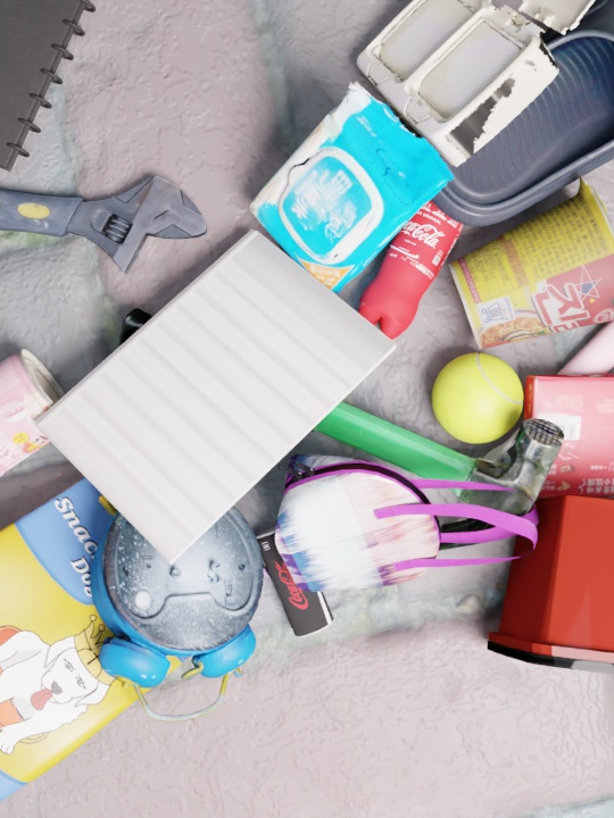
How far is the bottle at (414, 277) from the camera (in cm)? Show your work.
Endpoints: (441, 210), (377, 326)
Real size ≈ 9.7 cm
Apparent size = √((441 − 377)² + (326 − 210)²) = 132 px
Focal length ≈ 1040 px
Depth = focal length × real size / apparent size = 1040 × 9.7 / 132 = 76.4 cm
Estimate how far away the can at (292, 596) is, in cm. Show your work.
Endpoints: (269, 530), (315, 633)
Real size ≈ 8.3 cm
Apparent size = √((315 − 269)² + (633 − 530)²) = 113 px
Depth = focal length × real size / apparent size = 1040 × 8.3 / 113 = 76.4 cm
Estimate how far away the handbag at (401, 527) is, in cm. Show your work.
Endpoints: (275, 524), (537, 524)
Real size ≈ 17.8 cm
Apparent size = 537 − 275 = 262 px
Depth = focal length × real size / apparent size = 1040 × 17.8 / 262 = 70.7 cm
